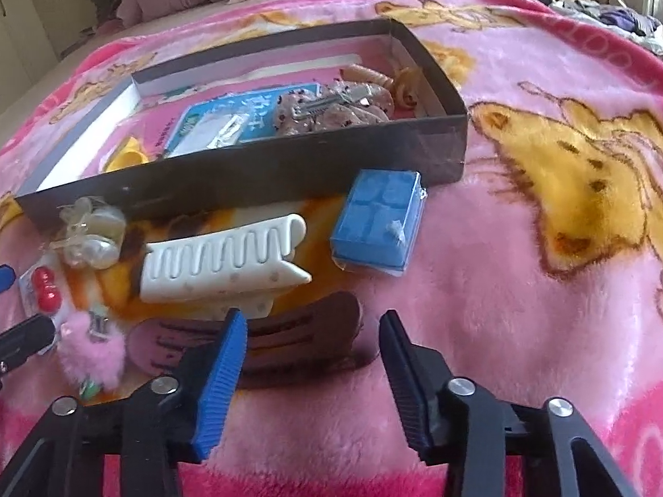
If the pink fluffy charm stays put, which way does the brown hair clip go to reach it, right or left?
Left
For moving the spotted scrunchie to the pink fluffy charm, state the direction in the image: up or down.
Down
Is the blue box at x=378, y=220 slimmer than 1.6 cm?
No
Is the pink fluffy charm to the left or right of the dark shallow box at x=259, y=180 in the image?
Left
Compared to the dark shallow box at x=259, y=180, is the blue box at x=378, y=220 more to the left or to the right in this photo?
Right
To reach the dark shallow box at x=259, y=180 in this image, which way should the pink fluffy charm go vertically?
Up
